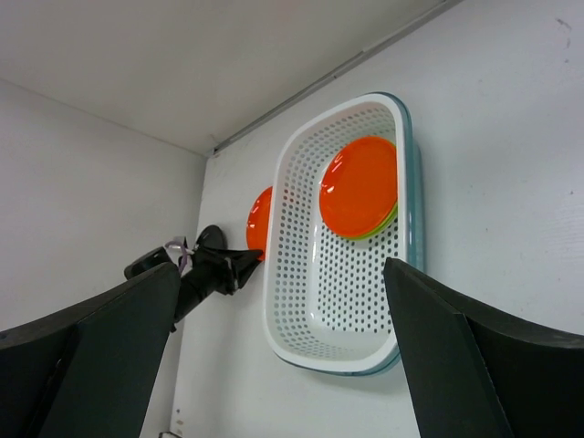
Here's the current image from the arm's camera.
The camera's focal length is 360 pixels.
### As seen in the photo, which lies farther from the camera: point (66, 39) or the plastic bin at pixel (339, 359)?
point (66, 39)

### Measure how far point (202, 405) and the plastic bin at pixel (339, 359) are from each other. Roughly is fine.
47 cm

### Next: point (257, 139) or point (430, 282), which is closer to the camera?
point (430, 282)

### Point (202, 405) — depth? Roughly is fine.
75 cm

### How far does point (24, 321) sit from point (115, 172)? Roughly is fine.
39 cm

